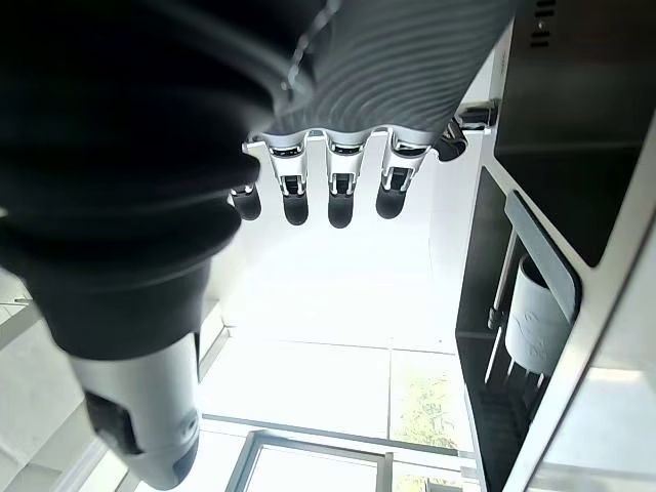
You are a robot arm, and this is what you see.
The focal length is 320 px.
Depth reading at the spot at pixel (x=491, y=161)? approximately 0.455 m
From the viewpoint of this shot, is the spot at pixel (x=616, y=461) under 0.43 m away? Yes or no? yes
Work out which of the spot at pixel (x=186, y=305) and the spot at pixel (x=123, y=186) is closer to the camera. the spot at pixel (x=123, y=186)
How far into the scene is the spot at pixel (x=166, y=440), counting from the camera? approximately 0.081 m
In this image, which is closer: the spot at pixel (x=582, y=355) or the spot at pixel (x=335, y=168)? the spot at pixel (x=335, y=168)
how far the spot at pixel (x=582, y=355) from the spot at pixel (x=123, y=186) approximately 0.262 m
